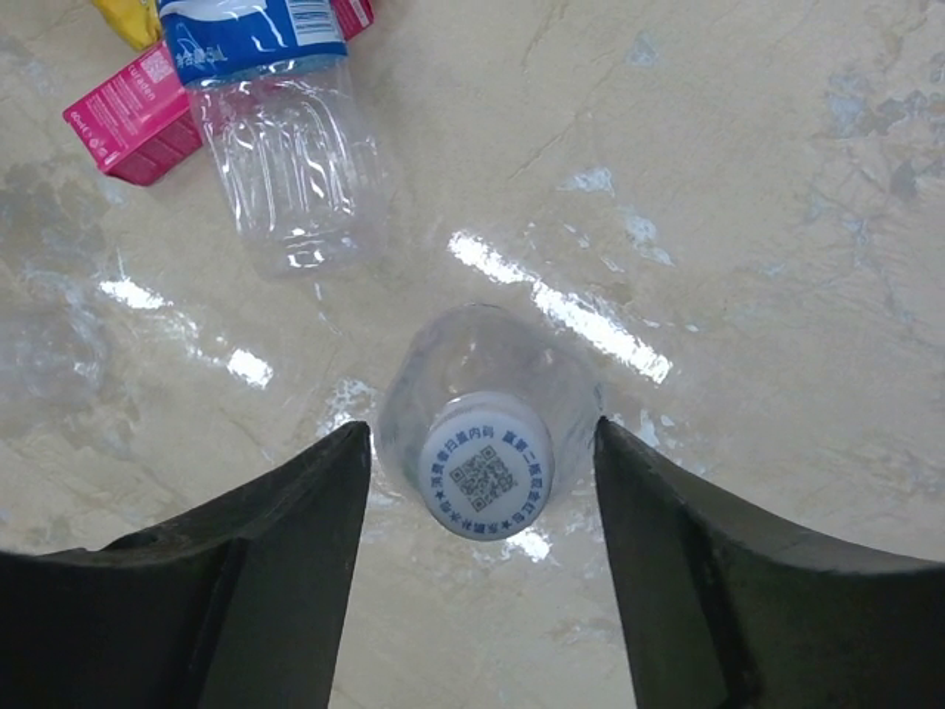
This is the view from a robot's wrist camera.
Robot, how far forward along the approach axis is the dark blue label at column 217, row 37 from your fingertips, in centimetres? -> approx. 17.7 centimetres
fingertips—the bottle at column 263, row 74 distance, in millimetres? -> approx. 199 millimetres
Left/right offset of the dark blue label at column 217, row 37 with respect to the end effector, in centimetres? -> left 11.1 centimetres
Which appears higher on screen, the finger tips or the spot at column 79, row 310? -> the spot at column 79, row 310
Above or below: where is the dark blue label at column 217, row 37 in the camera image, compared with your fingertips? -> above
